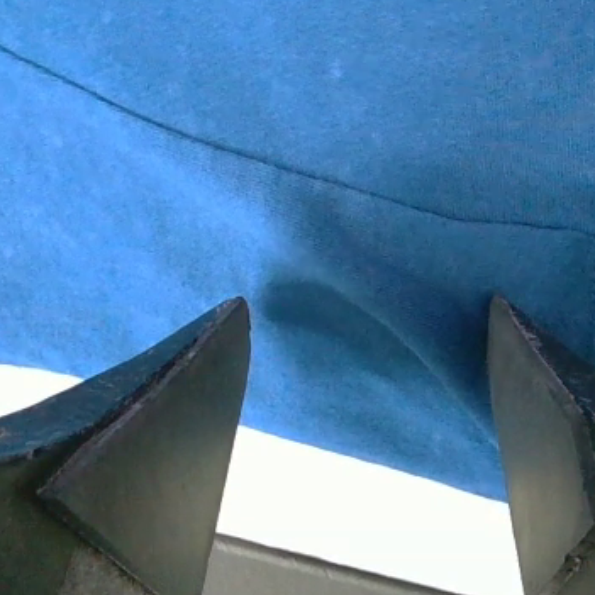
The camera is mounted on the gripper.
Question: If the gripper moves 1 cm in the direction it points, is it still short of the cloth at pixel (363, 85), or not? Write 1 for yes and 0 for no.
Answer: 1

Question: With a tolerance of 2.9 cm, is the gripper pointed at the cloth? Write 1 for yes and 0 for no.
Answer: 0

